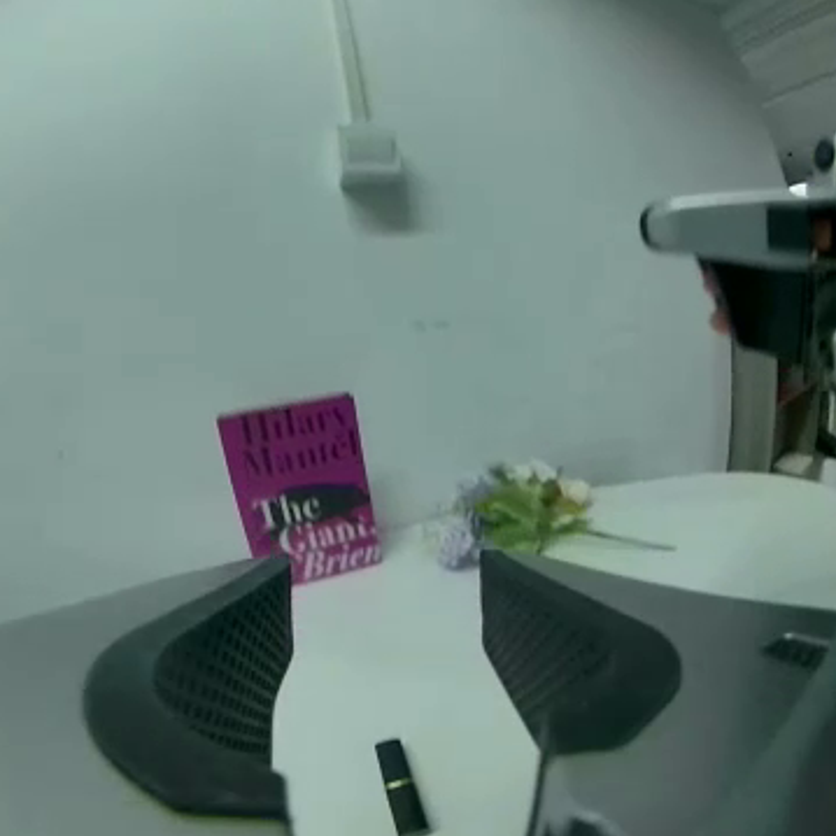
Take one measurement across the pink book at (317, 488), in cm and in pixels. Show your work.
True span ≈ 16.0 cm
Edge pixels: (235, 504), (366, 480)
Span in the image = √((366 - 235)² + (504 - 480)²) = 133 px
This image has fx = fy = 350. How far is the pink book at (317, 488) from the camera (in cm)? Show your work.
Distance = focal length × true span / span in the image = 350 × 16.0 / 133 = 42.1 cm
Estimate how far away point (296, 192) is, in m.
0.454
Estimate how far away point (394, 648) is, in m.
0.298
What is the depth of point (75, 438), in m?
0.403
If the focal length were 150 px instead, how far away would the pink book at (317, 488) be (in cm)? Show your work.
Distance = focal length × true span / span in the image = 150 × 16.0 / 133 = 18.0 cm
